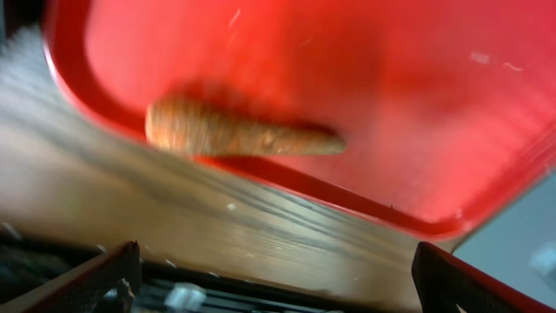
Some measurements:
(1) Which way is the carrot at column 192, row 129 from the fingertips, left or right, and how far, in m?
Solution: left by 0.050 meters
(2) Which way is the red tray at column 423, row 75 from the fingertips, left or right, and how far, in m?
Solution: right by 0.109 meters
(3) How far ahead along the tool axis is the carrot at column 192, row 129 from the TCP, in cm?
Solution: approx. 8.7 centimeters
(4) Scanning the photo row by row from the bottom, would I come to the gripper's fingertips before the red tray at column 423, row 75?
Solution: yes
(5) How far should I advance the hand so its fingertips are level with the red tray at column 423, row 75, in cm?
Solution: approx. 14.5 centimeters
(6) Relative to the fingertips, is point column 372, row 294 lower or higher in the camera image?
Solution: lower
